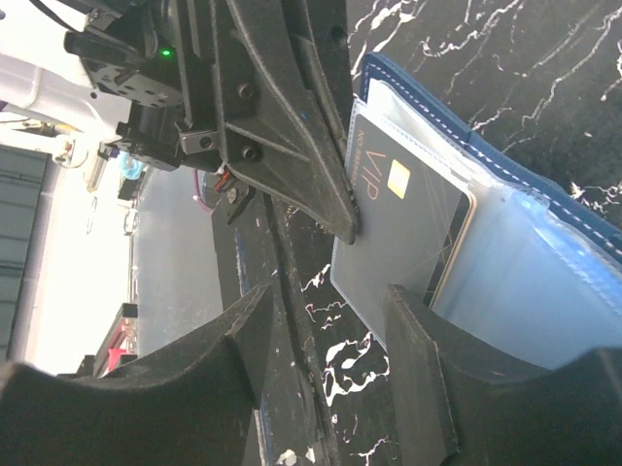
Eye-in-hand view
Q1. is the camera less than 5 inches away from the spot at pixel <155, 29>
Yes or no?
A1. no

Q2. Distance of the spot at pixel <543, 141> from the lens? [inches] Digits only.
A2. 8.2

Q3. How far away does the spot at pixel <557, 230> sit from the point where this was shot? [inches] Digits only.
A3. 3.8

